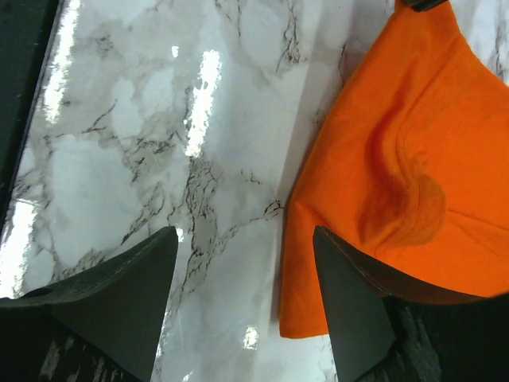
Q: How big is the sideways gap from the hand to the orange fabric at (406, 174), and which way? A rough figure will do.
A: Looks like 9 centimeters right.
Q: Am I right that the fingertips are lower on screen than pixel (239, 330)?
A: No.
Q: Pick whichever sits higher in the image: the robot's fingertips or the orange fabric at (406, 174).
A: In the image, the orange fabric at (406, 174) appears higher than the robot's fingertips.
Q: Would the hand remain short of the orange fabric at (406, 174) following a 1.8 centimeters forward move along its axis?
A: Yes
